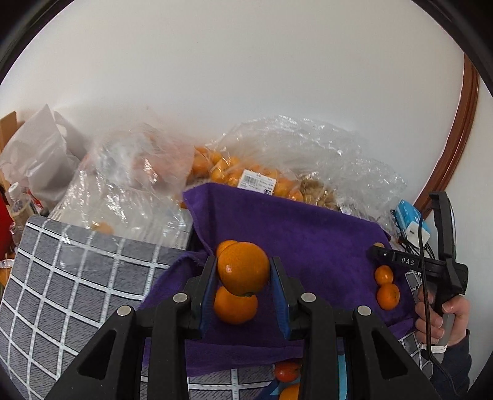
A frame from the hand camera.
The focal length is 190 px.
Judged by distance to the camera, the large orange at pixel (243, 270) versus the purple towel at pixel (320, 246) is closer.
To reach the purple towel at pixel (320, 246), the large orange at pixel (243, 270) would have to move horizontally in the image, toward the right.
